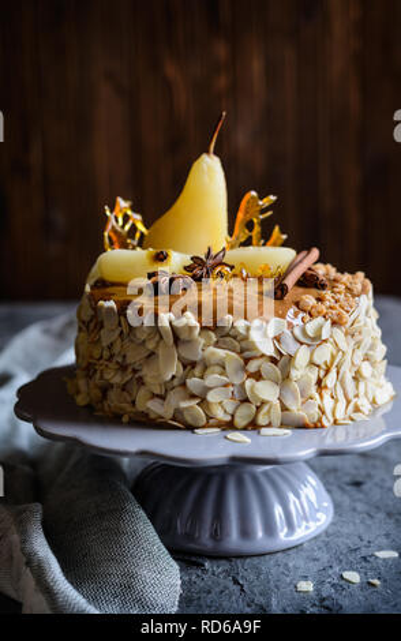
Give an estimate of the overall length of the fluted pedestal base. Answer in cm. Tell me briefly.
Roughly 10.6 centimeters at its longest.
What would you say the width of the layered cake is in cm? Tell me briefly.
Around 16.6 centimeters, I'd say.
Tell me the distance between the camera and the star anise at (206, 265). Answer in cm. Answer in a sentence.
The camera is 61.7 centimeters from the star anise at (206, 265).
